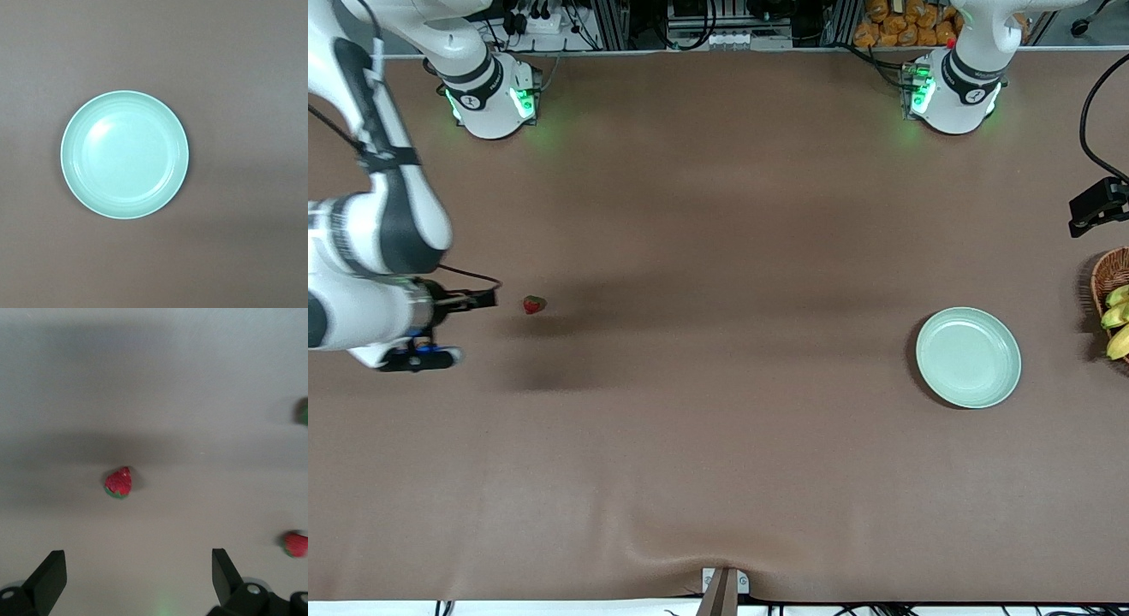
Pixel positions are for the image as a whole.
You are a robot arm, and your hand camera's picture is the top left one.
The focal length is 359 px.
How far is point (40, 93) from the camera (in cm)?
56.5
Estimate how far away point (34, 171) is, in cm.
59.2
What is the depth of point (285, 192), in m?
0.586
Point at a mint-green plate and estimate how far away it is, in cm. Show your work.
Location: (125, 155)
Edges: (124, 90), (124, 219)
Span in pixels = 219 - 90 = 129 px
Real span ≈ 20.0 cm
Depth = focal length * real span / span in pixels = 359 * 20.0 / 129 = 55.7 cm
